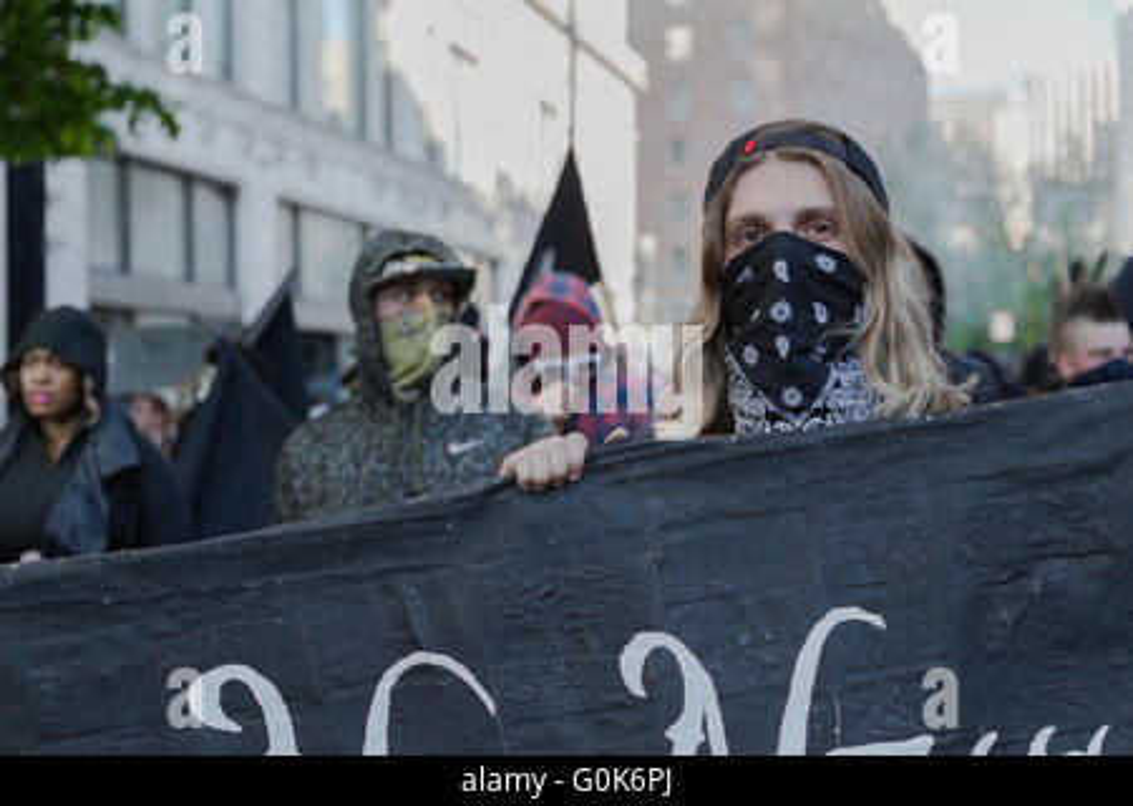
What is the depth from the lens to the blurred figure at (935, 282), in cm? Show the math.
Edge pixels: (908, 237), (1000, 400)
Real size across the view ~ 44.6 cm
Size in pixels = sqrt((1000 - 908)**2 + (400 - 237)**2) = 187 px
Focal length ~ 1630 px
Distance from the camera = focal length * real size / size in pixels = 1630 * 44.6 / 187 = 388.8 cm
